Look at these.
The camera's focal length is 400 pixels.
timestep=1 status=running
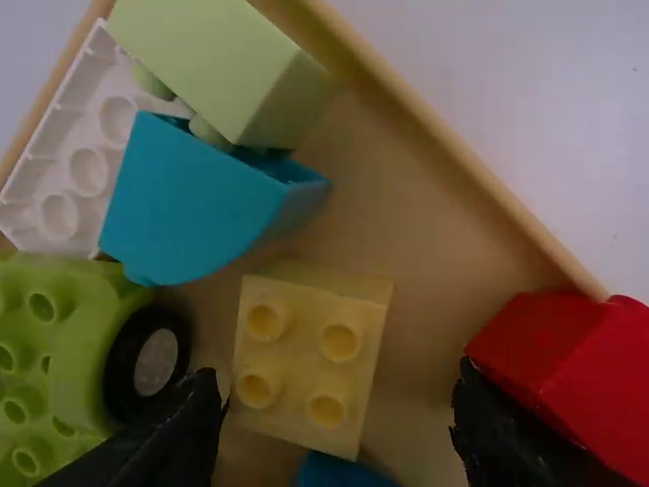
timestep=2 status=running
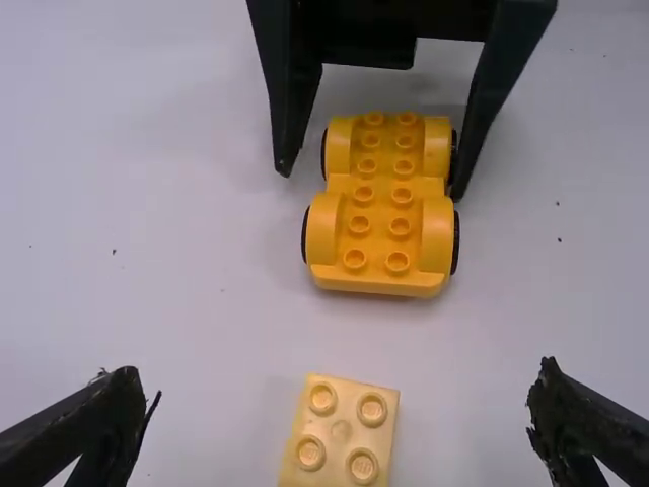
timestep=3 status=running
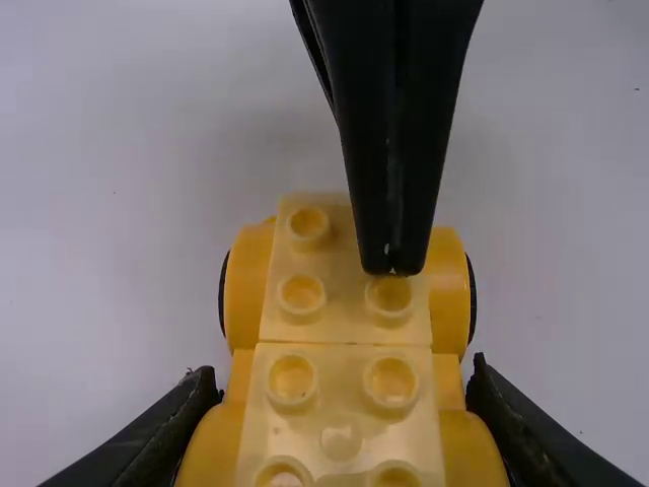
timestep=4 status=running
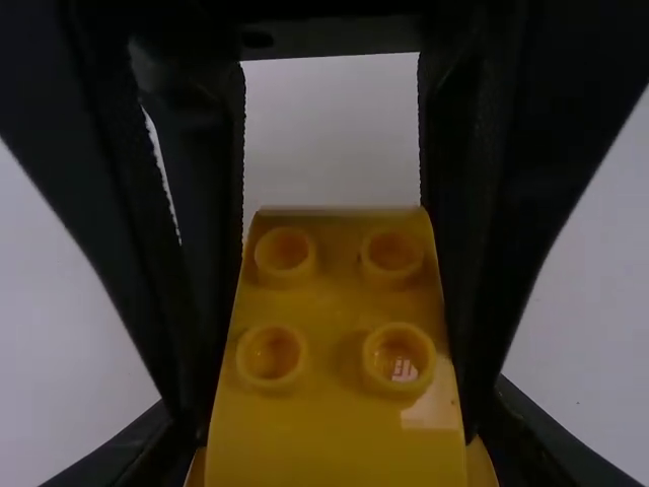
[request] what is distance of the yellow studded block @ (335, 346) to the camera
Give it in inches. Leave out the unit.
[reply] 2.4
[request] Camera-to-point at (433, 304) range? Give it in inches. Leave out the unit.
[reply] 2.5
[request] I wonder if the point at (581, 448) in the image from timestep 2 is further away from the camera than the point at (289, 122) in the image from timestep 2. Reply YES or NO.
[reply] NO
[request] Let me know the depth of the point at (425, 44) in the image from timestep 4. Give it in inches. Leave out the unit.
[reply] 3.4
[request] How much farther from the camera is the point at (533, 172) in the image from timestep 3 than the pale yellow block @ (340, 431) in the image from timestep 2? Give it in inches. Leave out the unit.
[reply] 1.1
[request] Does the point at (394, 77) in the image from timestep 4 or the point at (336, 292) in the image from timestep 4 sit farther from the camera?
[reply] point at (394, 77) in the image from timestep 4
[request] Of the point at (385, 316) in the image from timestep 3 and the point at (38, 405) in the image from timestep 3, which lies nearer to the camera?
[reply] point at (385, 316) in the image from timestep 3
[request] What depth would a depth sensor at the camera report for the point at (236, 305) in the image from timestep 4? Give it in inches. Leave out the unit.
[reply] 2.6
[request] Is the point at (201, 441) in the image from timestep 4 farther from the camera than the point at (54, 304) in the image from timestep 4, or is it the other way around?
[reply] point at (54, 304) in the image from timestep 4
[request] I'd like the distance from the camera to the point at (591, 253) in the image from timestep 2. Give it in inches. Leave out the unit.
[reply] 6.6
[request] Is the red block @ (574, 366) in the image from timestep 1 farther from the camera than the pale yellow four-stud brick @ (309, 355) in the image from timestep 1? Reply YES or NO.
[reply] NO
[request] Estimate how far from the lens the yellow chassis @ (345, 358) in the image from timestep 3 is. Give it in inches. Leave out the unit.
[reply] 2.6
